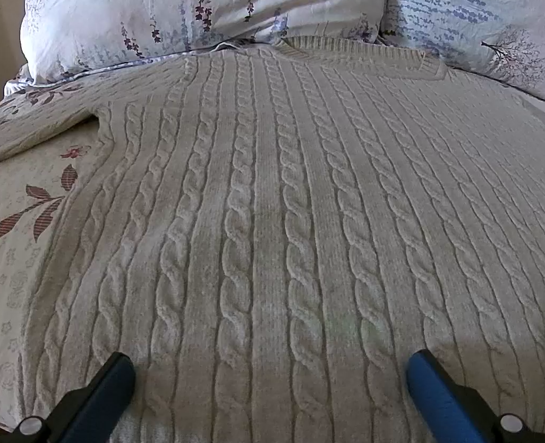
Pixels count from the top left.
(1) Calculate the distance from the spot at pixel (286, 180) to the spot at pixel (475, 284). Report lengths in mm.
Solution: 105
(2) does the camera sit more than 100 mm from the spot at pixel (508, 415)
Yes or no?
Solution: No.
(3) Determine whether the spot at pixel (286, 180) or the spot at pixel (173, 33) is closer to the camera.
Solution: spot at pixel (286, 180)
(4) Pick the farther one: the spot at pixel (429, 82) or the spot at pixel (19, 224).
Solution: spot at pixel (429, 82)
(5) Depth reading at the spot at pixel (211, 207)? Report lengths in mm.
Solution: 150
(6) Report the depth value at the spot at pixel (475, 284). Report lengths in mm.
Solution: 121
